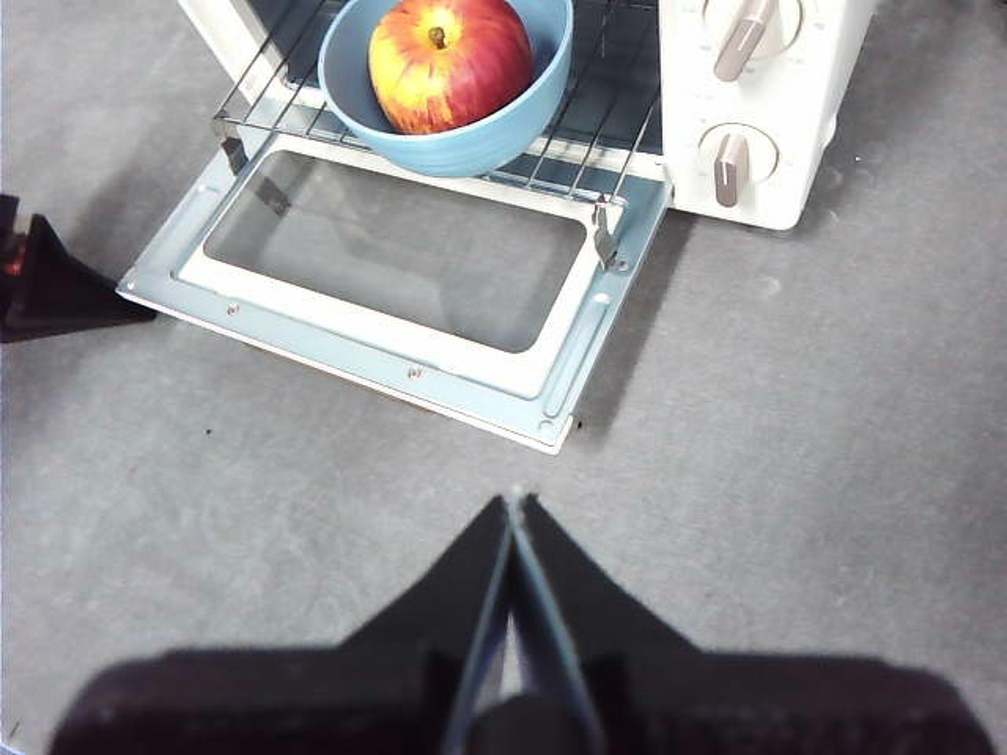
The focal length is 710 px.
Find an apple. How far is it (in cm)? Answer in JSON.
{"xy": [449, 62], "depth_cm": 30.6}
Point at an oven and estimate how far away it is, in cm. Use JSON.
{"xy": [386, 276], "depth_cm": 45.3}
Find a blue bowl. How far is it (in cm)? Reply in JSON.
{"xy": [477, 148], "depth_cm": 31.0}
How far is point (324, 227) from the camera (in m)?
0.481
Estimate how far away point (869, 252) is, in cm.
39.0
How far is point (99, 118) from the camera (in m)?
0.577
